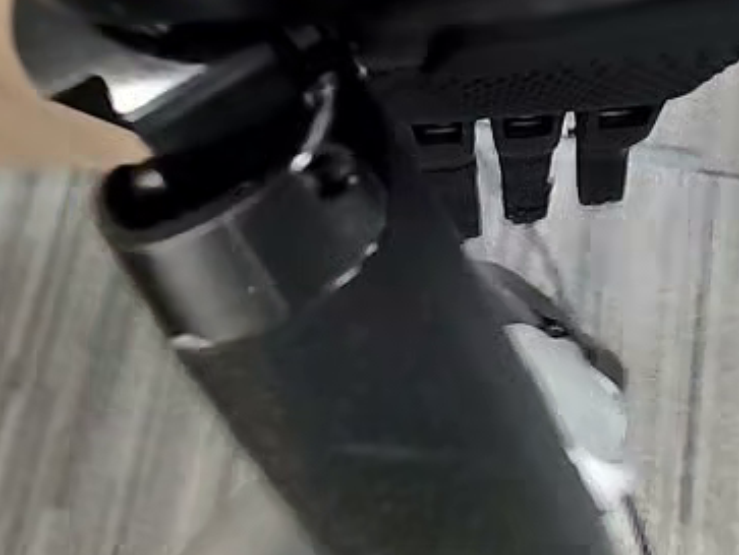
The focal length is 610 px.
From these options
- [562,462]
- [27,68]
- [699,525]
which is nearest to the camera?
[27,68]

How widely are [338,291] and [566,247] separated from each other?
520 millimetres

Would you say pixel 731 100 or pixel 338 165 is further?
pixel 731 100

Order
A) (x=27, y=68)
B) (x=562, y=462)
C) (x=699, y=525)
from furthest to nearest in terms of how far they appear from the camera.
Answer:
(x=699, y=525)
(x=562, y=462)
(x=27, y=68)

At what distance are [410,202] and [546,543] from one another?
5.5 cm

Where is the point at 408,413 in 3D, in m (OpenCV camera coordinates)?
(0.005, 0.016, 0.072)

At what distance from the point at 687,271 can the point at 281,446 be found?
21.45 inches

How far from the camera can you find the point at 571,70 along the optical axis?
0.065m

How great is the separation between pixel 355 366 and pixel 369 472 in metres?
0.015

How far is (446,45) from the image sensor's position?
0.061 metres

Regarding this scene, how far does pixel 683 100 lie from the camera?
0.569 meters

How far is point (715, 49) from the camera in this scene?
5.9cm

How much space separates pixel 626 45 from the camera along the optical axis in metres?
0.059

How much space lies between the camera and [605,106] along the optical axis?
7.4cm

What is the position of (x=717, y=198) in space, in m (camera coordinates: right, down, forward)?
(0.329, -0.075, 0.543)

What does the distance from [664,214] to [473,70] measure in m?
0.548

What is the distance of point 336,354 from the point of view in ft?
0.218

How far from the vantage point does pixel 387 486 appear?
76mm

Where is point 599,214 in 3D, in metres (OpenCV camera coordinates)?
(0.215, -0.059, 0.552)

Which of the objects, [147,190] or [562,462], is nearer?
[147,190]

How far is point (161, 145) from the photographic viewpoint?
0.208ft

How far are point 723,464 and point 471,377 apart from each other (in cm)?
53.1
